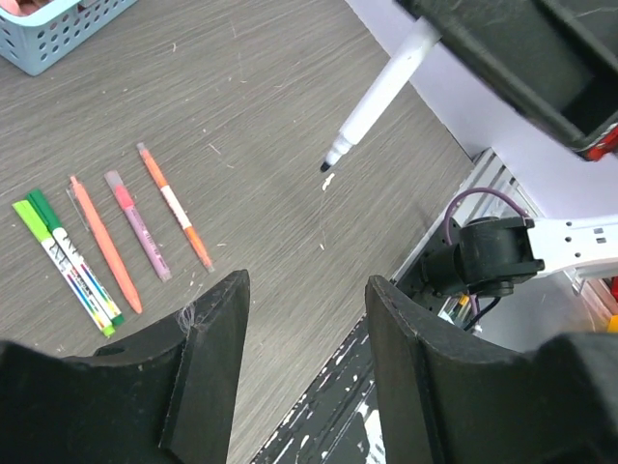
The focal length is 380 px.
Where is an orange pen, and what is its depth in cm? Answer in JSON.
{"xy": [153, 168], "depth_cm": 38.9}
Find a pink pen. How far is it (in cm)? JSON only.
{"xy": [114, 183], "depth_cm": 36.6}
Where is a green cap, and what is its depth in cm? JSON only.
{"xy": [22, 208], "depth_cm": 32.2}
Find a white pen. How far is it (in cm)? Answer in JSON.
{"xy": [417, 45], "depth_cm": 12.3}
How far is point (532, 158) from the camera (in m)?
0.66
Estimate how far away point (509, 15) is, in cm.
11.4
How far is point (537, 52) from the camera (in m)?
0.12
